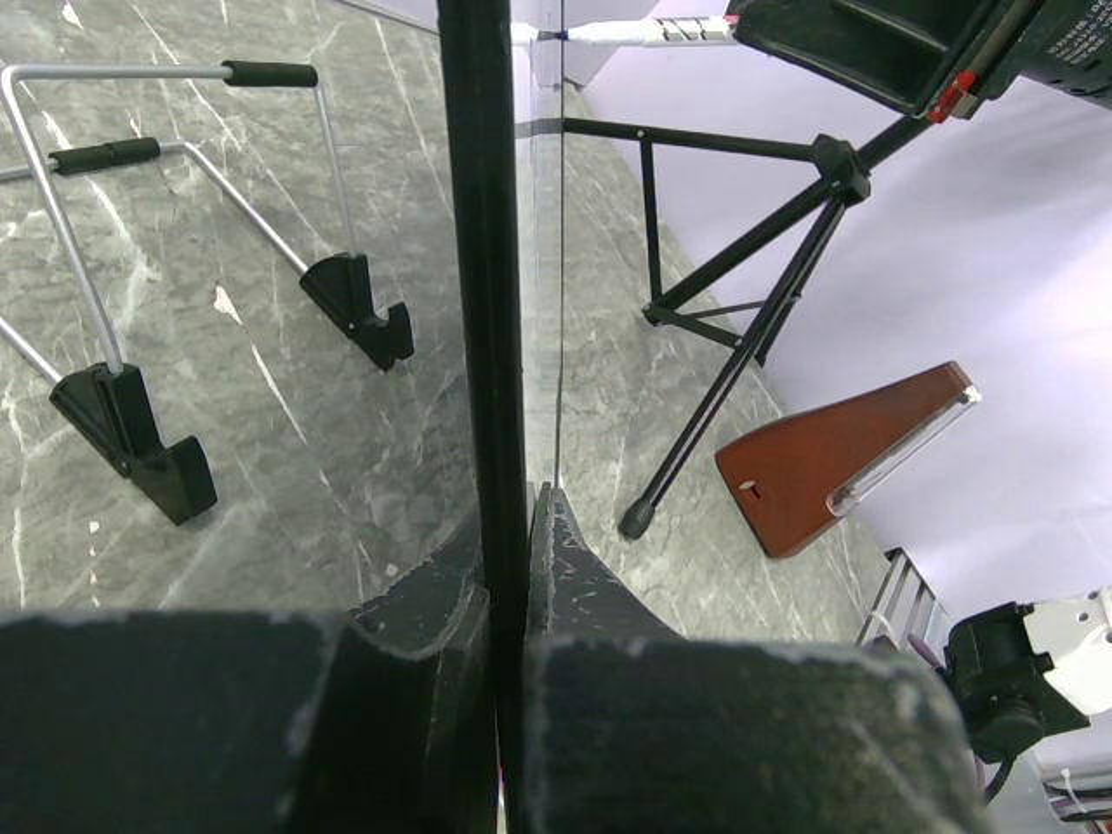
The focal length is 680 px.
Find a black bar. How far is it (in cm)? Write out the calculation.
Pixel: (113, 155)
Edges: (57, 164), (158, 147)
Apparent span = sqrt((158 - 57)^2 + (164 - 147)^2) = 102 px
True span: about 5.3 cm
Depth = focal length * true span / apparent span = 680 * 5.3 / 102 = 35.3 cm
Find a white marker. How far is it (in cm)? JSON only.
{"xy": [654, 30], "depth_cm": 25.8}
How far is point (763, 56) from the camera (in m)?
0.768
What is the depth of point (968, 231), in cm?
69.7
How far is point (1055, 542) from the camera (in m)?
0.724
